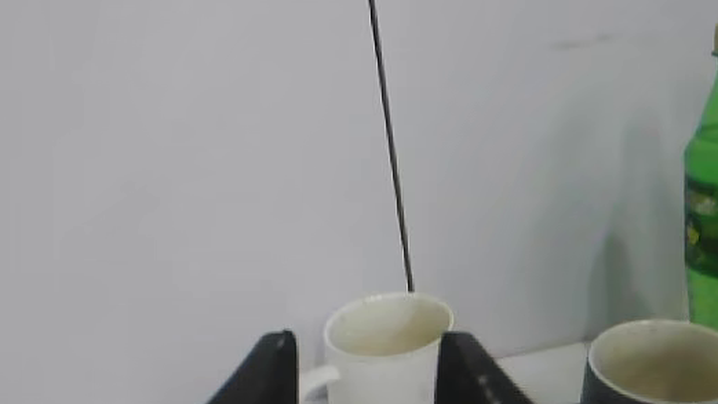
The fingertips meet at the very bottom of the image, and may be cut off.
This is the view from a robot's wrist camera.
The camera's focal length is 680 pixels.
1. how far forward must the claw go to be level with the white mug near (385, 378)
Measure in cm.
22.0
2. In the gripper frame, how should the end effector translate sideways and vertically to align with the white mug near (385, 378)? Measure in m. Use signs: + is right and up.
(0.016, -0.153)
